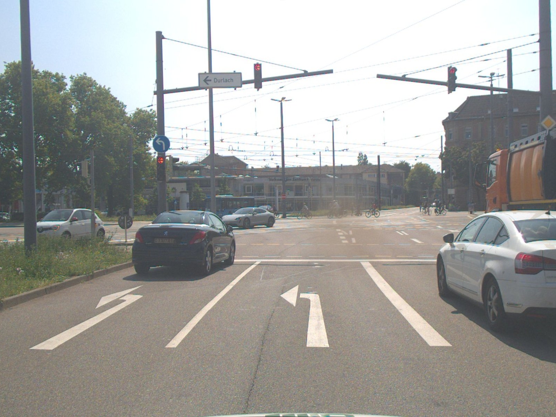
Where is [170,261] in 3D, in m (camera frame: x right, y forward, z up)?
(-2.30, 12.03, -1.07)

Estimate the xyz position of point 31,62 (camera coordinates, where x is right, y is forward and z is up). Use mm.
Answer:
(-5873, 13390, 3319)

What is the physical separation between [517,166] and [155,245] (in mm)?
8884

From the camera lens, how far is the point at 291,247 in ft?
70.2

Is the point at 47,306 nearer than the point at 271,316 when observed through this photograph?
No

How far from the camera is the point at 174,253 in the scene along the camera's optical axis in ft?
39.8

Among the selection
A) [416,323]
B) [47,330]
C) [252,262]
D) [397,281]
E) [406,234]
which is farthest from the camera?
[406,234]

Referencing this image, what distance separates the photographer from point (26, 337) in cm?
649

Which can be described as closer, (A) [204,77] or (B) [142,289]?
(B) [142,289]

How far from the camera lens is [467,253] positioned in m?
8.30

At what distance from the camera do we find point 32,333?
6.80m

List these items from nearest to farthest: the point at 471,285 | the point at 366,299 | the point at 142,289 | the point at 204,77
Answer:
1. the point at 471,285
2. the point at 366,299
3. the point at 142,289
4. the point at 204,77

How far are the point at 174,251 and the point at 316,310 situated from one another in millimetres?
4689

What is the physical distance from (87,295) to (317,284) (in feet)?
14.2

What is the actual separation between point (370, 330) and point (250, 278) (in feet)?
17.1

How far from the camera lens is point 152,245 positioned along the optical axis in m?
12.1

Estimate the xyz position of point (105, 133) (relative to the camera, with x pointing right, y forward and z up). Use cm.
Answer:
(-2370, 7734, 984)

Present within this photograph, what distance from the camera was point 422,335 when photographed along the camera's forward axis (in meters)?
6.72

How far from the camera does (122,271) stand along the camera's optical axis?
13.1 m

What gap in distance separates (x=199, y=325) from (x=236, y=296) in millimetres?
2318

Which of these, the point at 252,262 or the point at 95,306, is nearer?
the point at 95,306

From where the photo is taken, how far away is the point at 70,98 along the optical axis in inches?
2775

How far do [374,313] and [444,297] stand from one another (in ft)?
6.71
